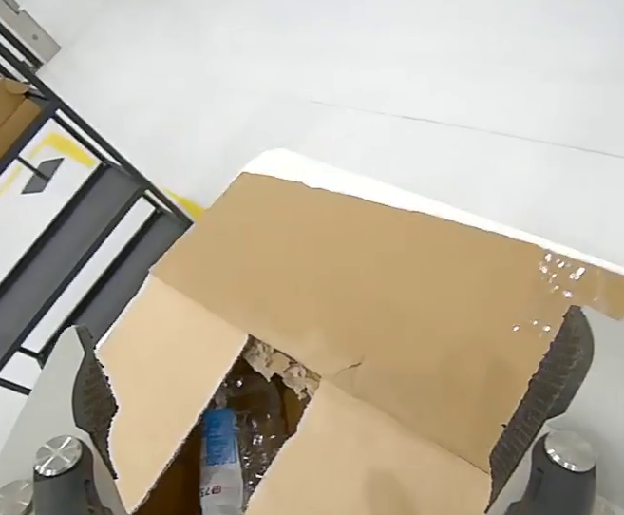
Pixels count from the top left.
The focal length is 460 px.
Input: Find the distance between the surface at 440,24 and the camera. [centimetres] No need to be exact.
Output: Maybe 171 centimetres.
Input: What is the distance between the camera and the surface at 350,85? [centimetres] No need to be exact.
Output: Estimated at 177 centimetres.
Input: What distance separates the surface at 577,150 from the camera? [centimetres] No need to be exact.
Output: The surface at 577,150 sits about 116 centimetres away.
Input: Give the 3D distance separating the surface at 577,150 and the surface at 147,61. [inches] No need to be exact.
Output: It's about 102 inches.
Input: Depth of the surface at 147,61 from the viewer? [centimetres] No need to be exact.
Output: Its depth is about 288 centimetres.
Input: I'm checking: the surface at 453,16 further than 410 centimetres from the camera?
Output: no
